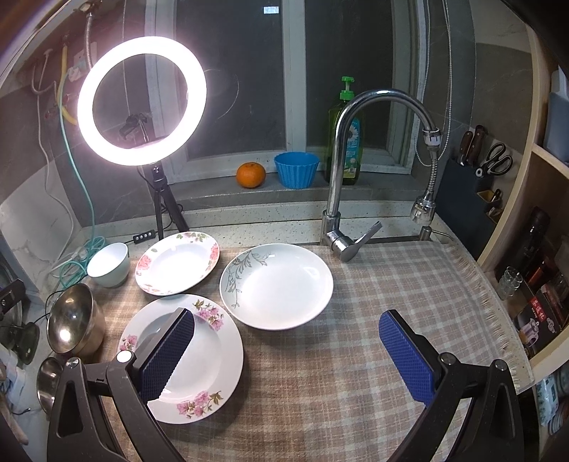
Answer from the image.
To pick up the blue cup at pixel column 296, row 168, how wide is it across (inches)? Around 3.7 in across.
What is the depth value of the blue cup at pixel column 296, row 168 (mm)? Maybe 485 mm.
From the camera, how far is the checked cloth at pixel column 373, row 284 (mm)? The camera is 371 mm from the checked cloth at pixel column 373, row 284.
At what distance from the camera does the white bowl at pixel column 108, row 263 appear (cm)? It's roughly 36.7 cm from the lens.
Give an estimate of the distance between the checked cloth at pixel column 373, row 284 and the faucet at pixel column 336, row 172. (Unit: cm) It's about 20.6 cm.
